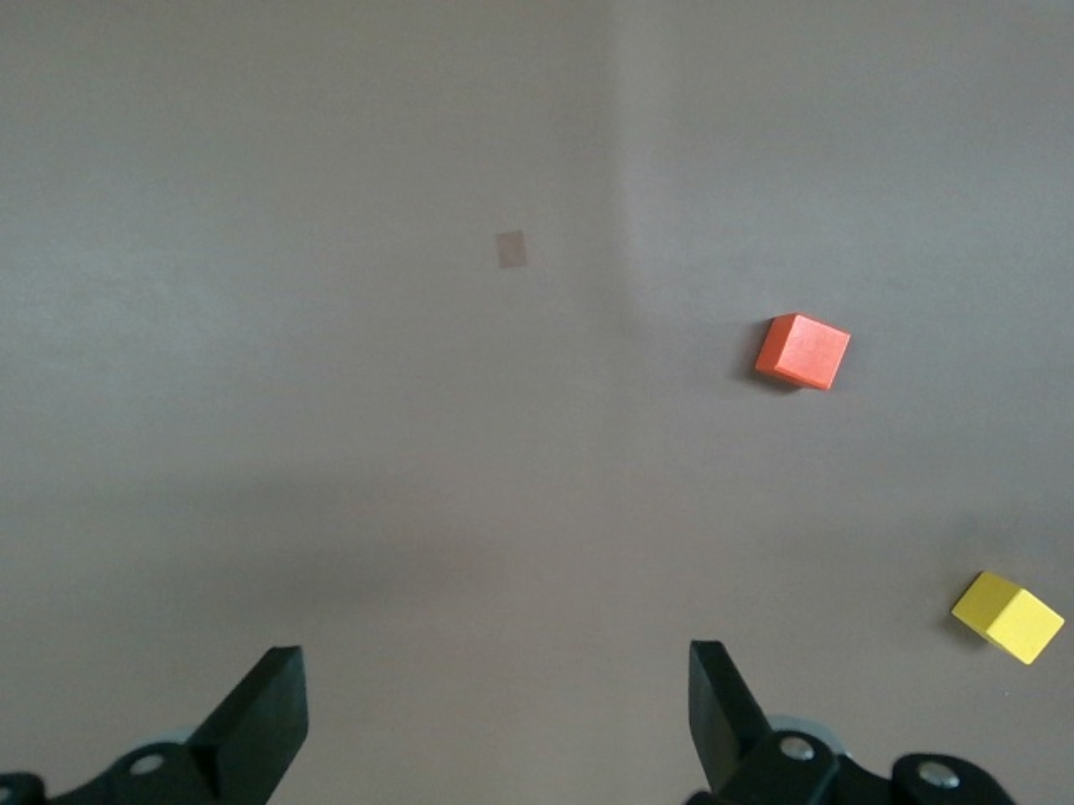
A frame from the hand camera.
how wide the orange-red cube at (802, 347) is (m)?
0.059 m.

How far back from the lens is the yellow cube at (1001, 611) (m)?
0.550 m.

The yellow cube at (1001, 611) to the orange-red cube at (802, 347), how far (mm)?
289 mm.

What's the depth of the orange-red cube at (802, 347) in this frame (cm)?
52.0 cm.

